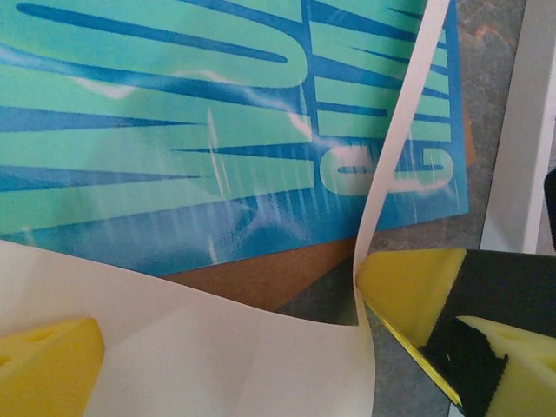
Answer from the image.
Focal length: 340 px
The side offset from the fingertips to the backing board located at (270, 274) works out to 0.1 inches left.
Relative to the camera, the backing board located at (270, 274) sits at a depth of 5.1 inches.
